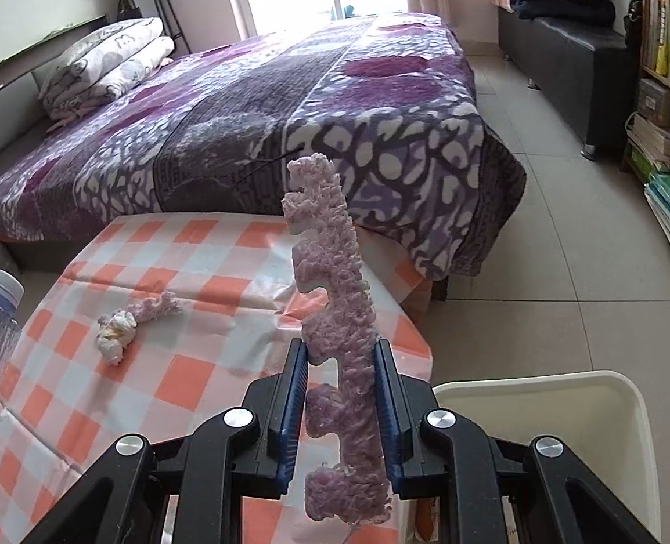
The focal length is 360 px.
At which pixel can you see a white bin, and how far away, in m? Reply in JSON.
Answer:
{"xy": [562, 408], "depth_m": 0.265}

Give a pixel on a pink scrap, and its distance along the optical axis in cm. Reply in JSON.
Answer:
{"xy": [122, 329], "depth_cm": 35.9}

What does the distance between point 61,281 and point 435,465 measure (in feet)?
2.122

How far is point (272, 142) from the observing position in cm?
49.4

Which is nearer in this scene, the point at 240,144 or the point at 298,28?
the point at 240,144

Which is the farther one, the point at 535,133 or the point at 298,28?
the point at 298,28

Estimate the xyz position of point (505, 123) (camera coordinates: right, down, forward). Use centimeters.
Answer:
(63.2, -55.1, 114.1)

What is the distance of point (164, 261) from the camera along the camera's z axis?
1.496ft

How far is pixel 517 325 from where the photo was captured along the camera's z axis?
1.927 ft

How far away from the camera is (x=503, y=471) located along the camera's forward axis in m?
0.064

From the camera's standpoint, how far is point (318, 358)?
4.54 inches

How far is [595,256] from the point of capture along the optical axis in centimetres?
65.0

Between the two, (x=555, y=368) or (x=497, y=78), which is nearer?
(x=555, y=368)

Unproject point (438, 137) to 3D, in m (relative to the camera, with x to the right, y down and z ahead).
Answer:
(0.134, -0.174, 0.428)

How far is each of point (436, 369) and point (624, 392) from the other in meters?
0.353

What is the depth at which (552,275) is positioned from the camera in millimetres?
645

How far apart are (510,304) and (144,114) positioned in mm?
1007

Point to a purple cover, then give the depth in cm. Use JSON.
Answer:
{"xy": [255, 129], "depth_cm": 51.5}

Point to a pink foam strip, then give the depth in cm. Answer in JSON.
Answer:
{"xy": [339, 326], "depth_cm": 11.9}

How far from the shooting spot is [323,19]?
2.073 meters

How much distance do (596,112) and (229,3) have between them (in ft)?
8.013
